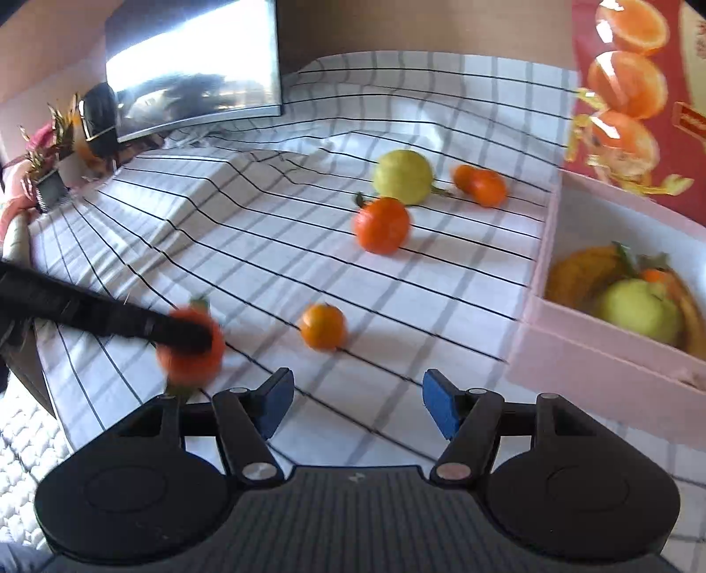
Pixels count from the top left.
Flicking between left and right images of a stereo camera here, which would appear to jump more: the lemon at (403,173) or the banana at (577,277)?
Answer: the banana
Does nudging the small orange at (322,323) on its left side, as the camera sees it, move it farther or closer, relative to the banana?
Answer: closer
After a horizontal mirror of the image, is the lemon found to the right or left of the banana?
Answer: right
Sliding the camera sideways to get the pink box at (618,374) out of the shot quickest, which way should it move, left or right?
Answer: left
If the camera were level and pointing due north, would the pink box at (618,374) be toward the east or west?
Answer: east
If this photo were flipped upside down, would the lemon appear above the small orange at (322,323)?
Answer: no
